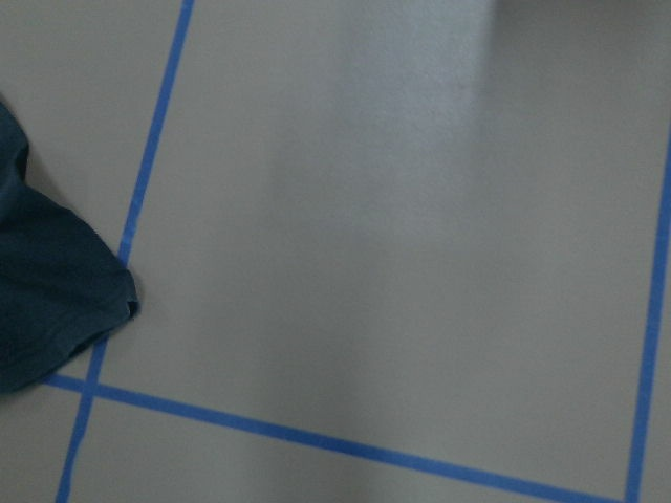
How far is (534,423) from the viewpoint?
34.8 centimetres

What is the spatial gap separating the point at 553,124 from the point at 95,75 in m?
0.376

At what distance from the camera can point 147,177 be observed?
394 mm

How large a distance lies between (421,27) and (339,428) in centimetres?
32.2

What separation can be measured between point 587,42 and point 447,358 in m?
0.275

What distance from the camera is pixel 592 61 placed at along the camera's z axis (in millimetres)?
383

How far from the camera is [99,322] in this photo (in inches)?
14.73

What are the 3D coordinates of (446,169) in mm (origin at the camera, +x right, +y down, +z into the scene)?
(85, -63, 379)

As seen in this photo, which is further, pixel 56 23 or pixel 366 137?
pixel 56 23

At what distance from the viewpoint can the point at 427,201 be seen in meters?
0.376

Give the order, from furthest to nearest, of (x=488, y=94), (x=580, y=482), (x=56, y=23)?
(x=56, y=23)
(x=488, y=94)
(x=580, y=482)

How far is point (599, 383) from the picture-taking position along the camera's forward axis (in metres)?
0.349

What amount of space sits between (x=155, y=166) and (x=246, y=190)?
79 millimetres

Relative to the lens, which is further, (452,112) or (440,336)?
(452,112)

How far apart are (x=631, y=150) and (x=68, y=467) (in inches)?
19.41

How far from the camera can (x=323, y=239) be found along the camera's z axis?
1.236ft

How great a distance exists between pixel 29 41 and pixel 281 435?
392 millimetres

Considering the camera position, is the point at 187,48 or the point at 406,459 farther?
the point at 187,48

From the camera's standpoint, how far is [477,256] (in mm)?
367

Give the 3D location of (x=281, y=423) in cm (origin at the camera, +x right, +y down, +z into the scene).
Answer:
(-4.1, 12.9, 35.9)

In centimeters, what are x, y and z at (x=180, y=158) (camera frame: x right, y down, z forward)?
(-12.7, -7.4, 39.4)

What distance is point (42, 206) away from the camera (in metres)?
0.386

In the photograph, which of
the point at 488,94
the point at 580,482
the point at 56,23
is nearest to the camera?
the point at 580,482
